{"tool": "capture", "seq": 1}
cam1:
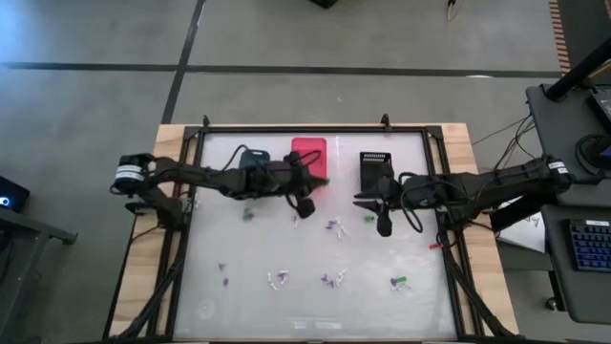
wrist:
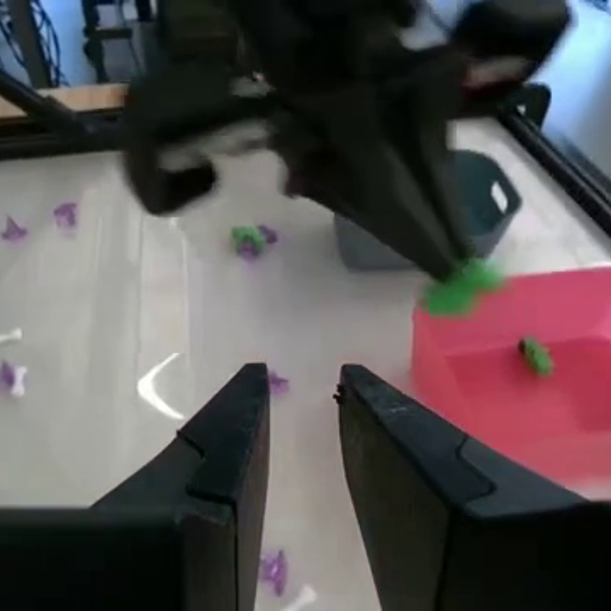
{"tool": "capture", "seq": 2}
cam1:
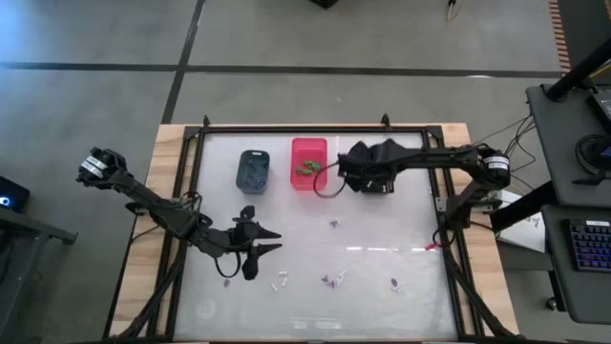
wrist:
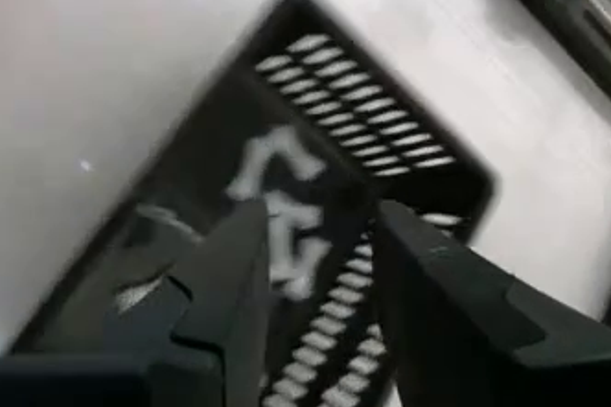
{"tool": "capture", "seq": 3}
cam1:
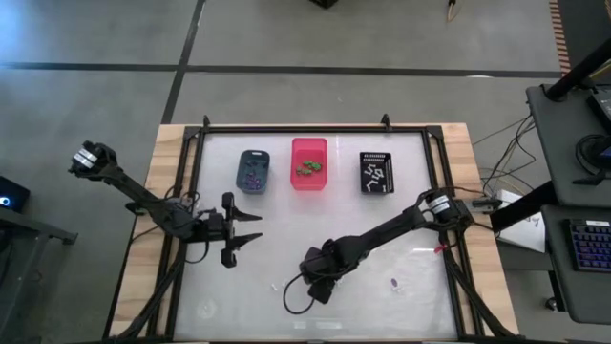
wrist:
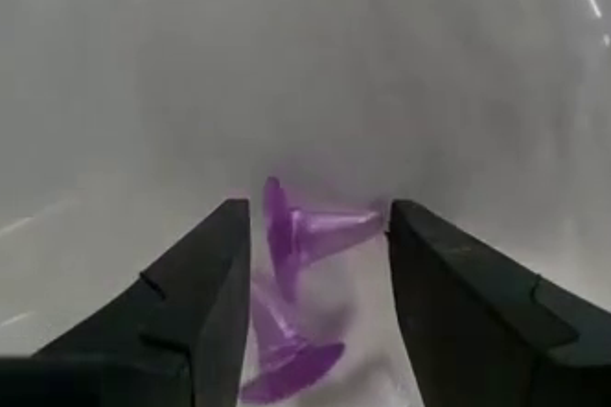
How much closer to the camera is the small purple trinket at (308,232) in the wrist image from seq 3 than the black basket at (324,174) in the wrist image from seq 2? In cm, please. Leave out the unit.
13.8

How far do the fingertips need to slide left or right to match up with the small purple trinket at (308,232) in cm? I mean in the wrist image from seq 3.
left by 0.5

